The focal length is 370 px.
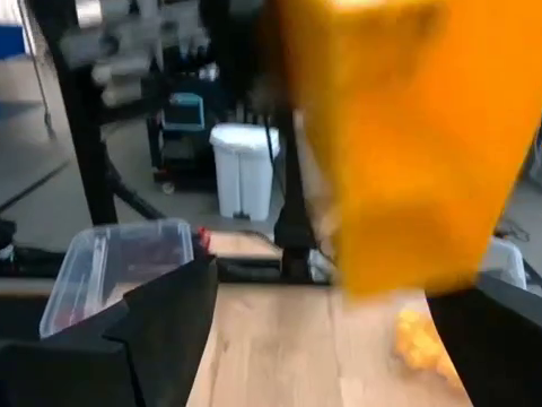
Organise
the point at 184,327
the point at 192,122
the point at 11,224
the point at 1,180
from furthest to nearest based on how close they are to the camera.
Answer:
the point at 1,180 → the point at 192,122 → the point at 11,224 → the point at 184,327

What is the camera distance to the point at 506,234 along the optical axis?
2.55 metres

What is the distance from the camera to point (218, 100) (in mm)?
2676

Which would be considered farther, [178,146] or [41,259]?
[178,146]

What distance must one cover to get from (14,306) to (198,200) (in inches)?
54.14

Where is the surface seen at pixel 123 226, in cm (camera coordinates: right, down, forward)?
(-25.7, 4.1, 65.0)

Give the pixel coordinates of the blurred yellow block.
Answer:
[424, 135]

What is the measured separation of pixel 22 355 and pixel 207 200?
9.551ft

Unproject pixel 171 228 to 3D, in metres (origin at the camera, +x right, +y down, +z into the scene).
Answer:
(-0.180, 0.046, 0.670)

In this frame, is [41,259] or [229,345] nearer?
[229,345]

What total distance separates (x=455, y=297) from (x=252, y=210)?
8.429 feet

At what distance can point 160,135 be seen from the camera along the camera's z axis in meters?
2.84

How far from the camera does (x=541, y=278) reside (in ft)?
6.89

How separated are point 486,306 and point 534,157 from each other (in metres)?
4.16

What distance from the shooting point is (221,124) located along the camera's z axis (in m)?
2.62

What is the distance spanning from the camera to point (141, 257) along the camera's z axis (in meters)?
0.70

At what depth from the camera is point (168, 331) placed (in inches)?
2.87

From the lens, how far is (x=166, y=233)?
674 millimetres
